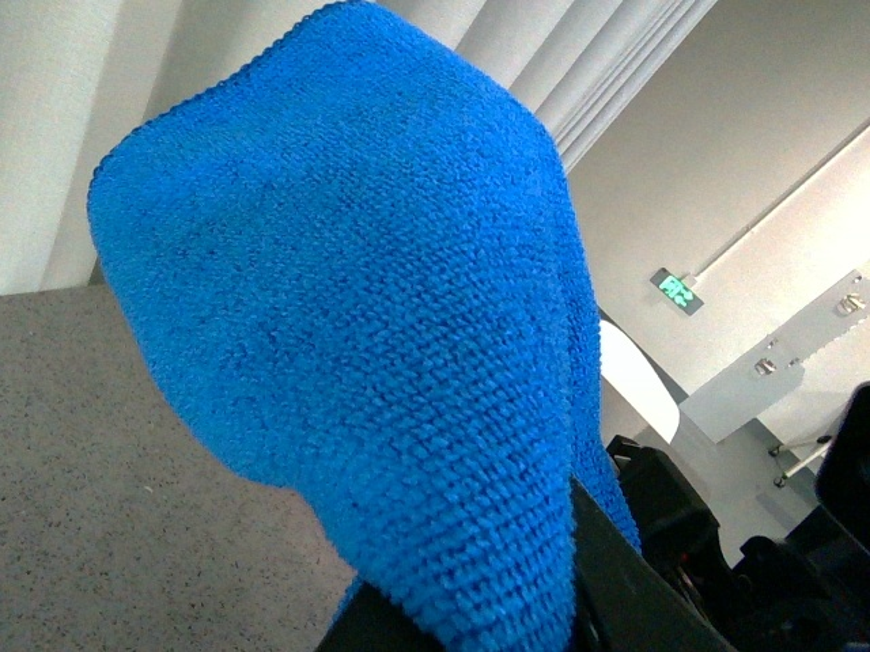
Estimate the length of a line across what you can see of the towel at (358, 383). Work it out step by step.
Real size ≈ 7.7 cm
Edges: (230, 468), (580, 238)
Apparent size = sqrt((580 - 230)^2 + (468 - 238)^2) = 419 px
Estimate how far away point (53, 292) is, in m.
0.489
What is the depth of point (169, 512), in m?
0.405
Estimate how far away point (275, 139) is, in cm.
11.5
